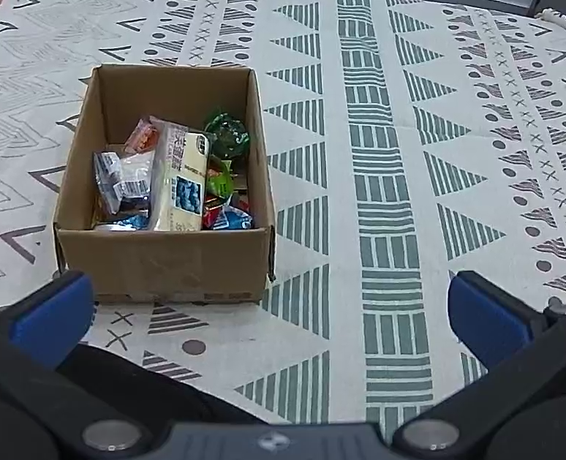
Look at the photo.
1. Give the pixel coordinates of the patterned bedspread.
column 461, row 170
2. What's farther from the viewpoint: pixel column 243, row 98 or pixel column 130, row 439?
pixel column 243, row 98
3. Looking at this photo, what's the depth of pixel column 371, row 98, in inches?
25.4
